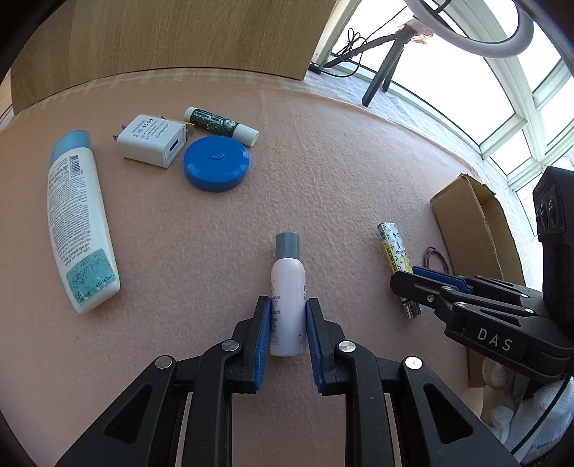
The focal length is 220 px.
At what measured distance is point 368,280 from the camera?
6.37 inches

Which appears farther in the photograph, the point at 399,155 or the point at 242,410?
the point at 399,155

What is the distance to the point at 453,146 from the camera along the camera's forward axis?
0.457m

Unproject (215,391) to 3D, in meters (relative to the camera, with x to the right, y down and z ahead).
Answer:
(-0.022, 0.043, 0.052)

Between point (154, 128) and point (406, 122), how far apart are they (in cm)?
44.1

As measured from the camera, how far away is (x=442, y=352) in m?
0.160

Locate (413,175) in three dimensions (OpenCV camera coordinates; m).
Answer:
(0.169, -0.095, 0.255)

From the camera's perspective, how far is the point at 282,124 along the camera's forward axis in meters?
0.204

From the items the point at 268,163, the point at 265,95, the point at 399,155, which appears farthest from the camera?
the point at 399,155

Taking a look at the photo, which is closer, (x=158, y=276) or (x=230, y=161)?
(x=158, y=276)

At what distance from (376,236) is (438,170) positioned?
0.253 m

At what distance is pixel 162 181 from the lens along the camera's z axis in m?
0.138

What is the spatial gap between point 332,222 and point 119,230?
15.7 cm

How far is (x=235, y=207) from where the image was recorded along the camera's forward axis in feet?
0.489

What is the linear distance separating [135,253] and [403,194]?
26.1cm

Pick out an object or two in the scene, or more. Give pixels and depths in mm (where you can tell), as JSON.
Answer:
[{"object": "lotion tube", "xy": [77, 219]}, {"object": "lighter", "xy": [393, 248], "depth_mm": 165}, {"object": "wooden panel", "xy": [179, 36]}, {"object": "blue round case", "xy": [216, 163], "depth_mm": 143}, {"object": "green lip balm", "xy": [220, 122], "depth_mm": 159}, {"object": "white charger", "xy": [152, 140], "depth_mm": 122}]

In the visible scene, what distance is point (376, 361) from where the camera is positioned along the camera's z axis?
0.065 m

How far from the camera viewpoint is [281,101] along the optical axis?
22.3 centimetres
